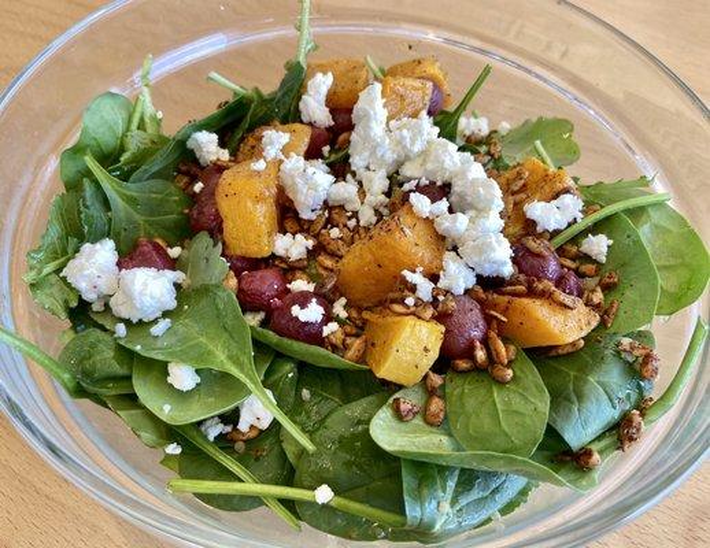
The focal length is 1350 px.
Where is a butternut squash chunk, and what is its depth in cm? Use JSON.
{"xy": [542, 321], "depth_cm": 38.1}
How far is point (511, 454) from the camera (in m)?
0.365
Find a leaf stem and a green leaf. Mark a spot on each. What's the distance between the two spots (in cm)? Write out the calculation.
Leaf stem: pixel (288, 496), depth ≈ 36.8 cm
Green leaf: pixel (350, 471), depth ≈ 37.2 cm
Offset in the image plane ≈ 1.8 cm
Depth offset = 37.2 − 36.8 = 0.4 cm
Straight-line distance = √(offset in the image plane² + depth offset²) = √(1.8² + 0.4²) = 1.8 cm
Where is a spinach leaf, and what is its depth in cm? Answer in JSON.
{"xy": [206, 343], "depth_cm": 37.9}
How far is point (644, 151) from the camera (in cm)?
46.9
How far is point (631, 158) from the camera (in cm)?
47.1
